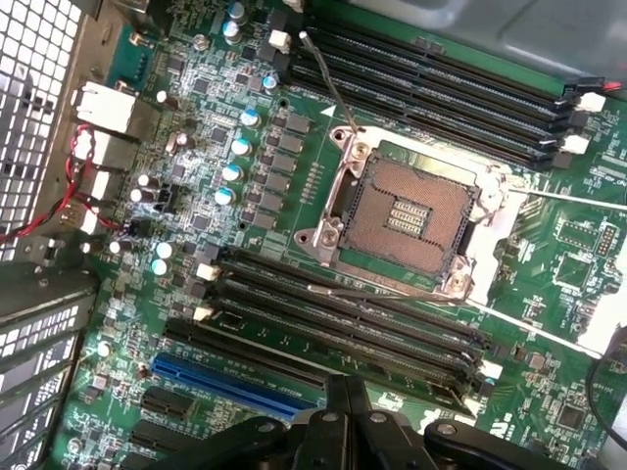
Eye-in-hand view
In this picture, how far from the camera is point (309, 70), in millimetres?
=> 194 millimetres
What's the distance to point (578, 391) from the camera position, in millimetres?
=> 205 millimetres
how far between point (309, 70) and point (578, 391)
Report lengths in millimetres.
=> 221 millimetres
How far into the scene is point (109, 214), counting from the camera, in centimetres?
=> 20.1 centimetres
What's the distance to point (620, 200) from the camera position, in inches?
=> 7.7 inches
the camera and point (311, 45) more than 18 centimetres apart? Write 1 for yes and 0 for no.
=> 0
